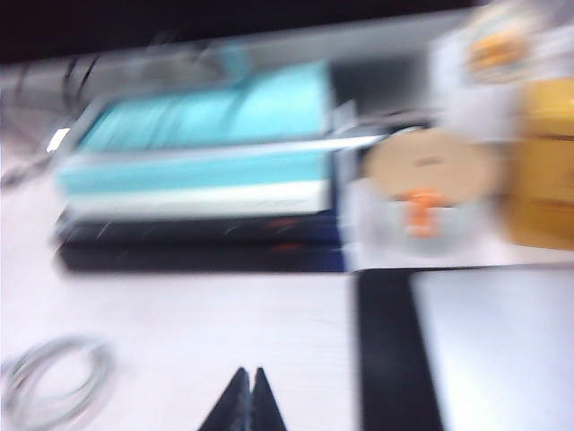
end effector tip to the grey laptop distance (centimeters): 24.0
